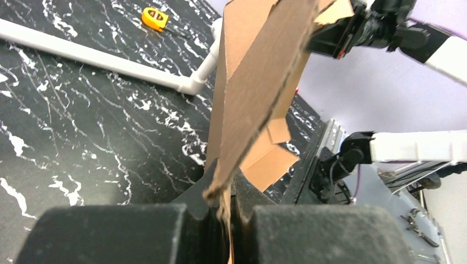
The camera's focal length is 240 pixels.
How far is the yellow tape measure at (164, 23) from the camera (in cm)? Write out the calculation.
Actual span: about 13.0 cm
Endpoints: (142, 12), (189, 37)
Span in the image = sqrt((189 - 142)^2 + (37 - 12)^2) = 53 px
Depth = focal length * actual span / span in the image = 240 * 13.0 / 53 = 58.9 cm
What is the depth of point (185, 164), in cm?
41.4
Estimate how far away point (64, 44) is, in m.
0.38
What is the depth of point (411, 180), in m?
0.80
